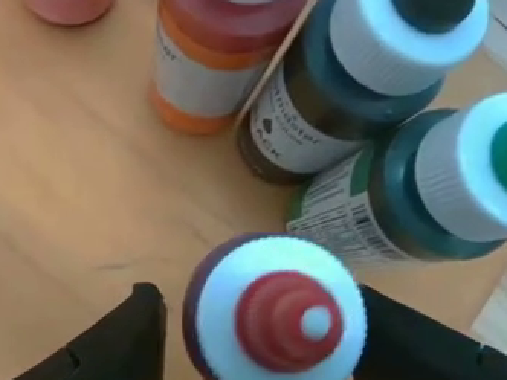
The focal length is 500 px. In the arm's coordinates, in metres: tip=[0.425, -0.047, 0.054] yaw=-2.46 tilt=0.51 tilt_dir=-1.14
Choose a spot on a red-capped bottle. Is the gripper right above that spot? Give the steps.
Red-capped bottle: pixel (271, 319)
Where the gripper would land: (255, 300)
Offset right in the picture ~ -0.007 m (measured in the arm's xy plane; from this camera angle, the point appears right of the landing spot)
Offset up in the picture ~ -0.001 m
Picture right, in the arm's axes = (cos(yaw), sin(yaw)) = (cos(-2.46), sin(-2.46)) = (-0.777, -0.630)
Picture up, in the arm's axes = (-sin(yaw), cos(yaw)) = (0.630, -0.777)
Move = offset right * picture right + offset up * picture up = -0.007 * (-0.777, -0.630) + (-0.001) * (0.630, -0.777) = (0.005, 0.005) m
New position = tip + move = (0.425, -0.047) + (0.005, 0.005) = (0.430, -0.042) m
Distance to move = sqrt(0.005**2 + 0.005**2) = 0.007 m
Lined up (within 0.02 m)? 0.007 < 0.02, so yes
